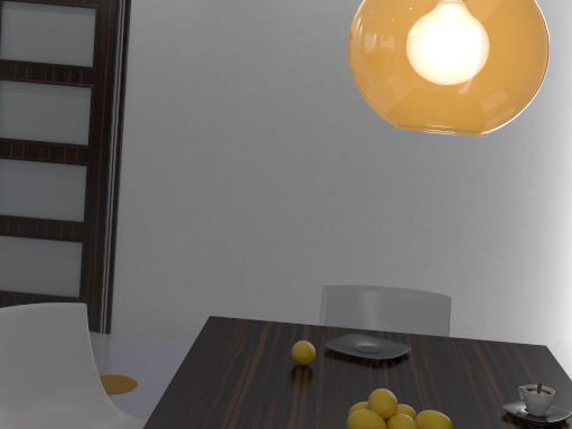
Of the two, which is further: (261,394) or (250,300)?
(250,300)

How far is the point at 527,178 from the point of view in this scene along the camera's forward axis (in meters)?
5.61

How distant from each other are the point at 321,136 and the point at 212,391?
10.6 ft

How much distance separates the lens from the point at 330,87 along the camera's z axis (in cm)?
561

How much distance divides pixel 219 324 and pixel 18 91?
305cm

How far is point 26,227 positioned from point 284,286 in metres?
1.54

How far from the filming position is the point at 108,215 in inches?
228

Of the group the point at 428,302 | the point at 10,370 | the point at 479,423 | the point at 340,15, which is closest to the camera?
the point at 479,423

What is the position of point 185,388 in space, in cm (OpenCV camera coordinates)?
(-26, 44, 258)

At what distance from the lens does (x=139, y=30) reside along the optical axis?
5634mm

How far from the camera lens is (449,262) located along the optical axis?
5701mm

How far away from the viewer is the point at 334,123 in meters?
5.63

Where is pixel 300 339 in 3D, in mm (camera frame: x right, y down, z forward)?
(46, 392, 3116)

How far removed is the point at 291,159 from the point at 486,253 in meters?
1.24

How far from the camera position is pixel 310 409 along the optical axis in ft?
8.14

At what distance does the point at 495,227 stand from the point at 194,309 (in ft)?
5.93

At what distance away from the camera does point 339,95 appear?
561cm

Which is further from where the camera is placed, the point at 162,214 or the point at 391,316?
the point at 162,214

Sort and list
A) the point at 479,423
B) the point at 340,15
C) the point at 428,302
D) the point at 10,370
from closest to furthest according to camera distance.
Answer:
the point at 479,423, the point at 10,370, the point at 428,302, the point at 340,15

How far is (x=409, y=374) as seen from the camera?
112 inches

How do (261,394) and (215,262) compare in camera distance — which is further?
(215,262)

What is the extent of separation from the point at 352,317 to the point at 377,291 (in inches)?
5.6

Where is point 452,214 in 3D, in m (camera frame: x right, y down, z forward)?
(0.96, 0.00, 5.66)
